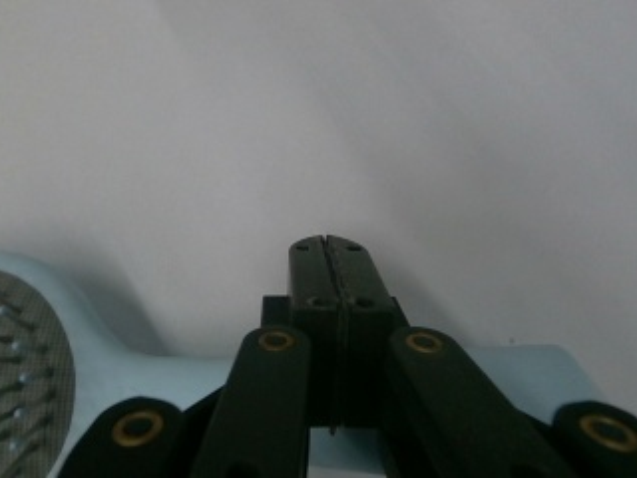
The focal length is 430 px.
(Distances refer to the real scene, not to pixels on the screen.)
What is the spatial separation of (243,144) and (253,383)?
0.284ft

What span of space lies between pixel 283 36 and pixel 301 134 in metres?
0.036

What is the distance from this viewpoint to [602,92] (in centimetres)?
12.9

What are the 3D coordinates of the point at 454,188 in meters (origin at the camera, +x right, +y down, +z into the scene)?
(0.038, -0.014, 0.124)

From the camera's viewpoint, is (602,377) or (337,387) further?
(602,377)

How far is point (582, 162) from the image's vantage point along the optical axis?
124 millimetres

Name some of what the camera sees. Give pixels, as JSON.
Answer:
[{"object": "blue handle", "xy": [518, 371]}]

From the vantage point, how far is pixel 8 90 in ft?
0.459

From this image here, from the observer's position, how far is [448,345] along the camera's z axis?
0.071 m

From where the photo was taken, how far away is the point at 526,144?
12.6 cm

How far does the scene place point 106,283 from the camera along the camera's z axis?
122 mm

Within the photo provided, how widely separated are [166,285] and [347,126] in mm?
71

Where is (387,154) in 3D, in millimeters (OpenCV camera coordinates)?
(20, -25, 128)

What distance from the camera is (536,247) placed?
119mm

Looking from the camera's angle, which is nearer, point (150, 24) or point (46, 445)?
point (46, 445)

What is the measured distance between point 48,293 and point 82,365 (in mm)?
26

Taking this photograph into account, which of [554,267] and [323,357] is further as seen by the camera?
[554,267]

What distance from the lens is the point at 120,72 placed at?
0.457ft
